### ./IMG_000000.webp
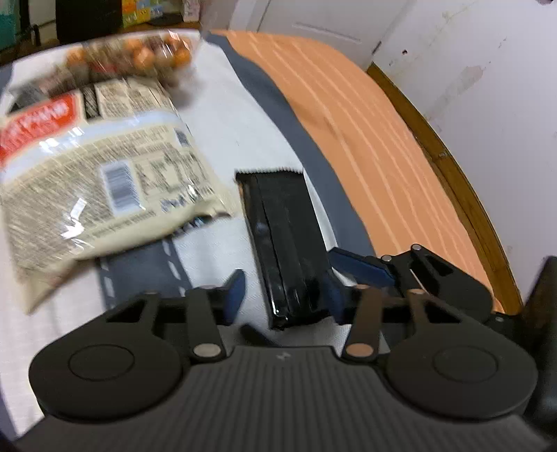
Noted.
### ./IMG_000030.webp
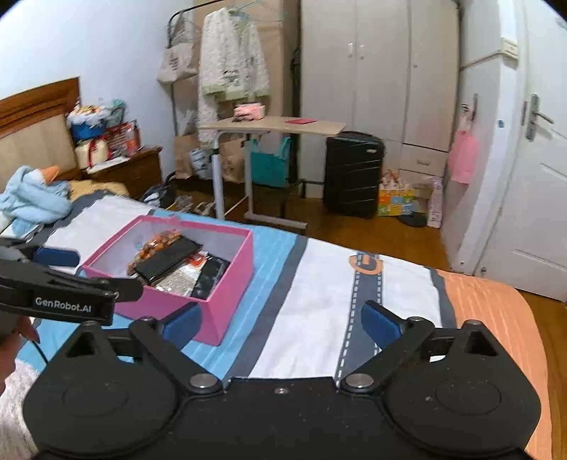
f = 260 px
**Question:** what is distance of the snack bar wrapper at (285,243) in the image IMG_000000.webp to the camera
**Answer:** 174 millimeters.

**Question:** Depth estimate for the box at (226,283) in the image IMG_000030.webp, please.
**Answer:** 403 millimeters.

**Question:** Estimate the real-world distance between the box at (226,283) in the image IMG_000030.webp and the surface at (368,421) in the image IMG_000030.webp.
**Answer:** 375 millimeters.

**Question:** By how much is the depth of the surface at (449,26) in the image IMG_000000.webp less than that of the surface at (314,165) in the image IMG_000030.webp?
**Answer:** 887 millimeters.

